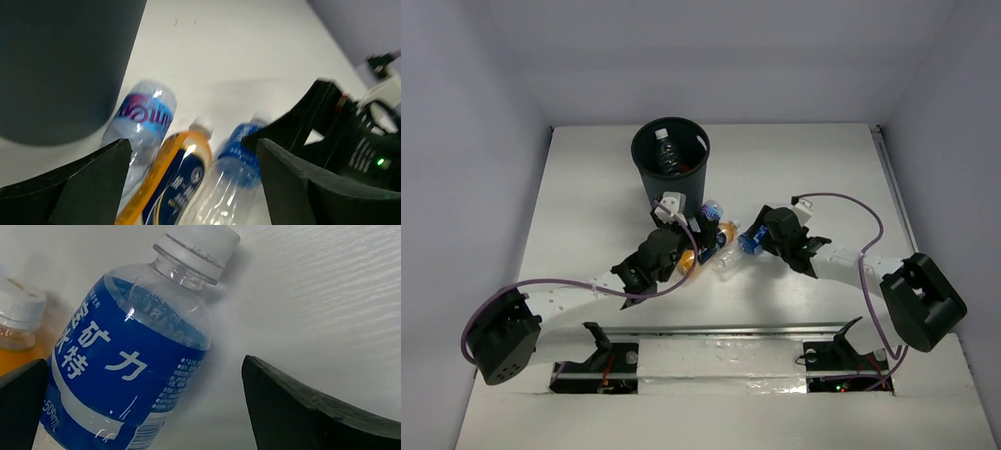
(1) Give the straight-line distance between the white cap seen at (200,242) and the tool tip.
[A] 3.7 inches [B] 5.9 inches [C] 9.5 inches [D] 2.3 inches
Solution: [D]
